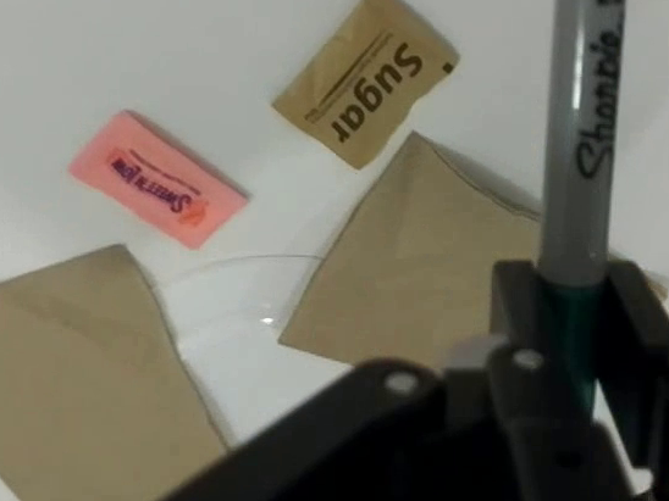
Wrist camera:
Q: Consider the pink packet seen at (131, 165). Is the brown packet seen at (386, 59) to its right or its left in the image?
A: Right
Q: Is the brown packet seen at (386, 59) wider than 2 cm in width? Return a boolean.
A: True
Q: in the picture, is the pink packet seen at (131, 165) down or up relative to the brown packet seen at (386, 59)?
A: Down
